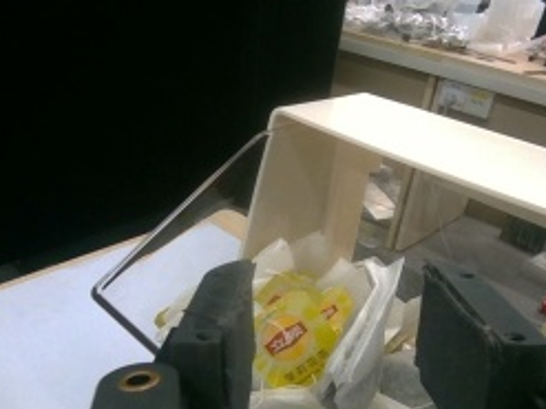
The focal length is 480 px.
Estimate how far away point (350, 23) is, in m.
1.65
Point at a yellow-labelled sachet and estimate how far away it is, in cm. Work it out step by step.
Pixel: (295, 334)
Edge pixels: (296, 290), (296, 383)
Size in the image = 383 − 290 = 93 px
True size ≈ 3.0 cm
Depth = focal length × true size ÷ size in the image = 480 × 3.0 ÷ 93 = 15.5 cm
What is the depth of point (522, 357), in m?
0.07
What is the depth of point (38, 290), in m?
0.47
